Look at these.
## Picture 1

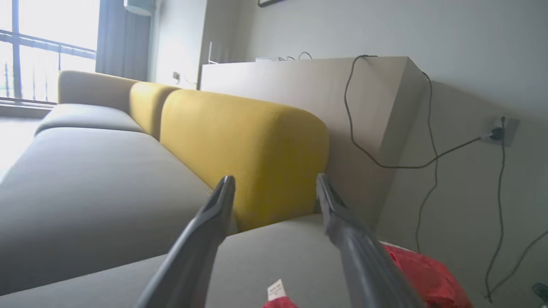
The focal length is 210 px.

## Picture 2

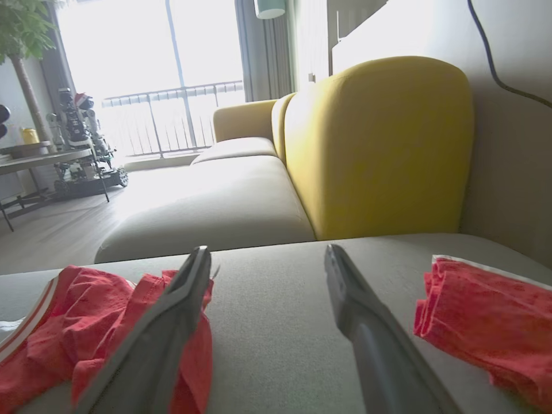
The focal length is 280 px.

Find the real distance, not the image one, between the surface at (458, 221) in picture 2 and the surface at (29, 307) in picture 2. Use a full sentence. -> Measured in 3D, the distance from the surface at (458, 221) in picture 2 to the surface at (29, 307) in picture 2 is 825 mm.
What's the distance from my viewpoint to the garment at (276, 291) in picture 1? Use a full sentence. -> From the lens, the garment at (276, 291) in picture 1 is about 286 mm away.
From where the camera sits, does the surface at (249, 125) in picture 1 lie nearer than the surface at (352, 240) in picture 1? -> no
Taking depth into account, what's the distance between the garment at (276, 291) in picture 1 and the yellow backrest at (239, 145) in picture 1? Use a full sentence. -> Going straight from the garment at (276, 291) in picture 1 to the yellow backrest at (239, 145) in picture 1 covers 493 mm.
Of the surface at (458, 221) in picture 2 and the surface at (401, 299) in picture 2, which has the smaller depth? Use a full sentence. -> For the surface at (458, 221) in picture 2 versus the surface at (401, 299) in picture 2, closer to the camera is the surface at (401, 299) in picture 2.
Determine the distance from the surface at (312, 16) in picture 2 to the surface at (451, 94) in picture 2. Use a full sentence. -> The surface at (451, 94) in picture 2 lies at a distance from the surface at (312, 16) in picture 2 of about 1947 mm.
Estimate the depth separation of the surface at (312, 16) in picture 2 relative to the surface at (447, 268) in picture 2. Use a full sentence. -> The depth of the surface at (312, 16) in picture 2 exceeds that of the surface at (447, 268) in picture 2 by 1832 mm.
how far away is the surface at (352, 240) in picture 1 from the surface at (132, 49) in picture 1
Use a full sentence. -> As the crow flies, the surface at (132, 49) in picture 1 to the surface at (352, 240) in picture 1 is 3844 mm.
